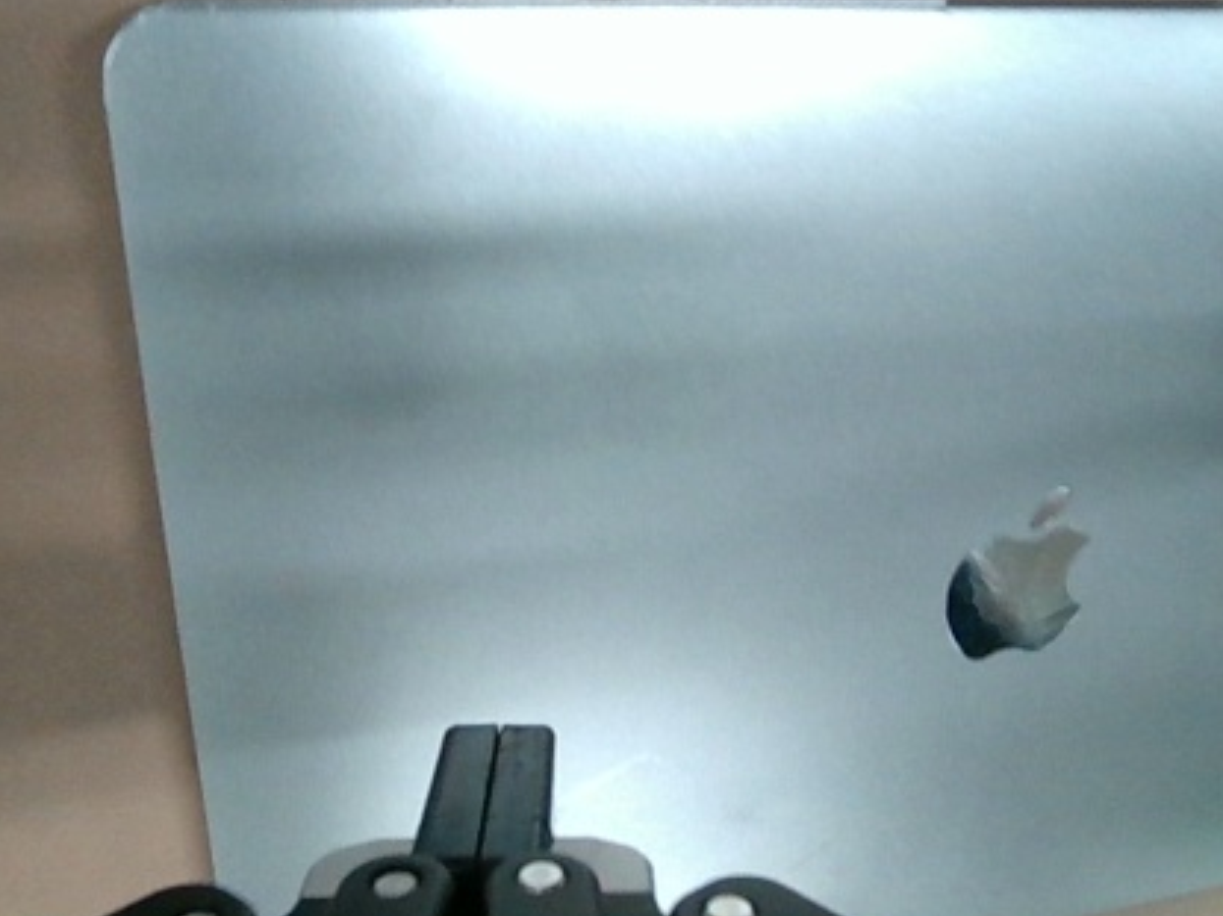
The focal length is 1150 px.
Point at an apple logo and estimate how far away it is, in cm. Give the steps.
Pixel: (1015, 581)
Endpoints: (952, 638), (1089, 541)
Size in pixels = √((1089 - 952)² + (638 - 541)²) = 168 px
Real size ≈ 3.5 cm
Depth = focal length · real size / size in pixels = 1150 · 3.5 / 168 = 24.0 cm
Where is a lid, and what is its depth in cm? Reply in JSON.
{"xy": [800, 378], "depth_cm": 20.6}
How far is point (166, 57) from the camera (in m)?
0.158
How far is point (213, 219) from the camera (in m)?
0.166
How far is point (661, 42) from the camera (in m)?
0.175
